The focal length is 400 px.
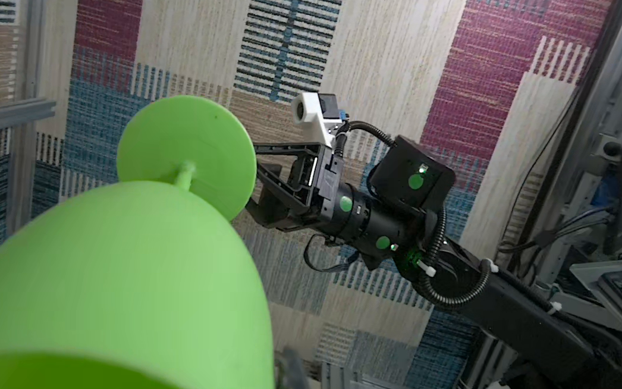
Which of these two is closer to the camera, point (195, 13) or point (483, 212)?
point (195, 13)

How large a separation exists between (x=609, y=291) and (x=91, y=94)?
3.158ft

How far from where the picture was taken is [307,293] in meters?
0.88

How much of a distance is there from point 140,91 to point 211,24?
19.5cm

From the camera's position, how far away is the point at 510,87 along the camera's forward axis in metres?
0.72

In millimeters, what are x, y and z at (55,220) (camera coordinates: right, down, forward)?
(-51, 5, 76)

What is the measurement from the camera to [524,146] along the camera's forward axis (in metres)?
0.76

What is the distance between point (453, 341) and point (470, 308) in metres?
0.48

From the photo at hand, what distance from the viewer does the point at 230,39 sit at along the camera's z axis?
702 millimetres

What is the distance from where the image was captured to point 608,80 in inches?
27.30

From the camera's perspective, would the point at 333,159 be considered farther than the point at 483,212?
No

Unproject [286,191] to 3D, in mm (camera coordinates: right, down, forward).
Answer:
(-25, -4, 366)

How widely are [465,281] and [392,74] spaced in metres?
0.38

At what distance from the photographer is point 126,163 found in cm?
15.4

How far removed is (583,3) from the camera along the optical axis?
2.222ft

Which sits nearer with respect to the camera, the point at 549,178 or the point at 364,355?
the point at 549,178

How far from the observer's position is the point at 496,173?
78.0 centimetres
